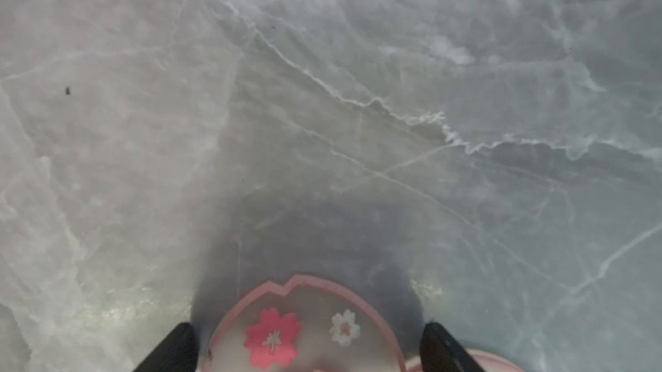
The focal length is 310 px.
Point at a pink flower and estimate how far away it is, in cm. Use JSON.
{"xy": [271, 334], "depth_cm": 9.8}
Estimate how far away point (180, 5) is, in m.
0.095
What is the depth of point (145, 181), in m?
0.096
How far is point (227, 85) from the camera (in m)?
0.096
